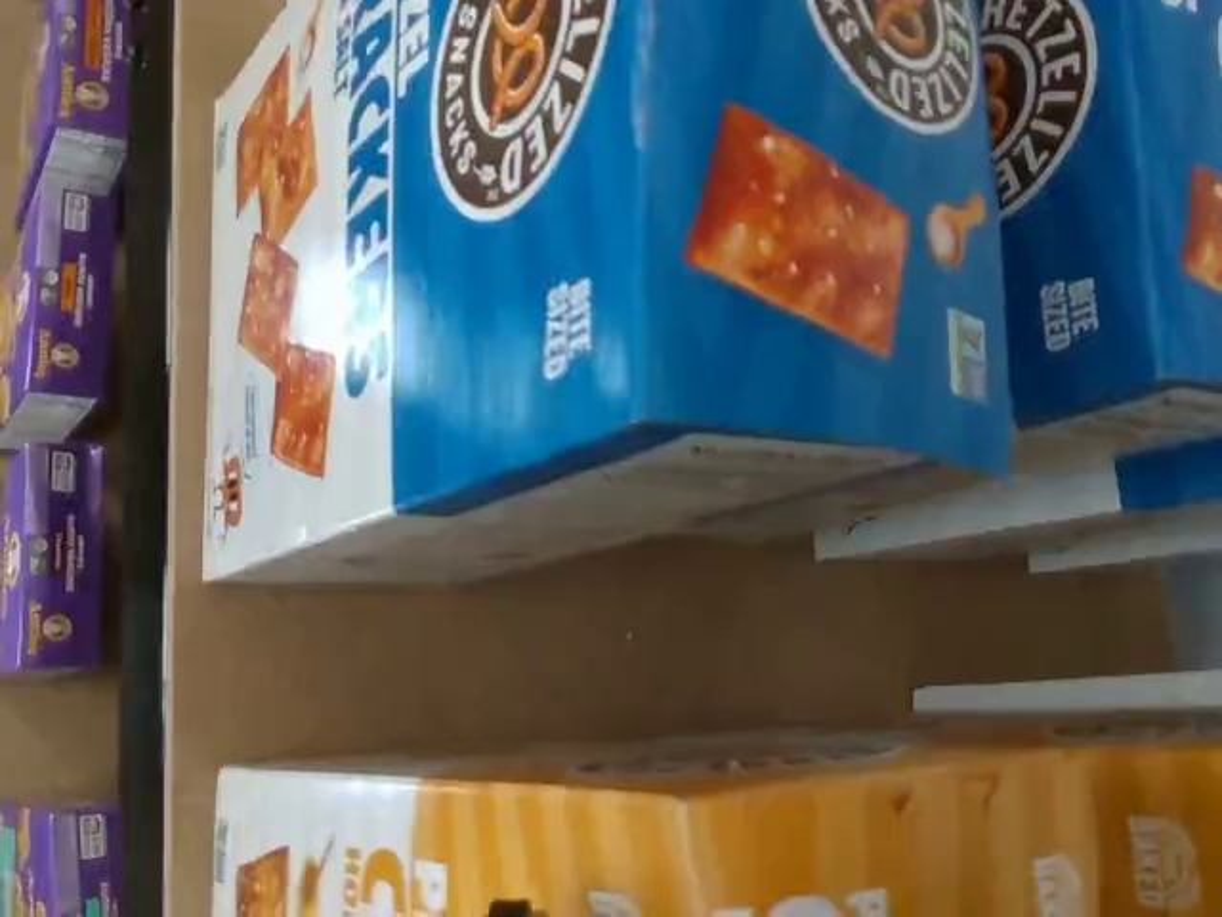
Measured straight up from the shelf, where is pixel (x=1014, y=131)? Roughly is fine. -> around 7 inches
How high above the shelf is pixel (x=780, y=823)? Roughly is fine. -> around 9 inches
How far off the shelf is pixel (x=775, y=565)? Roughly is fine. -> around 0 inches
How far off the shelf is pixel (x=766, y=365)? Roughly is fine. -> around 9 inches
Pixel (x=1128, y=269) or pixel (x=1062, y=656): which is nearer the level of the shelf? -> pixel (x=1062, y=656)
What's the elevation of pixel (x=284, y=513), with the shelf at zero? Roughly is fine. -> around 3 inches
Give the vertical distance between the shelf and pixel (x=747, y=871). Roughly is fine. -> around 9 inches
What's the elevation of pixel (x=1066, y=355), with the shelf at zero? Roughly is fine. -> around 7 inches
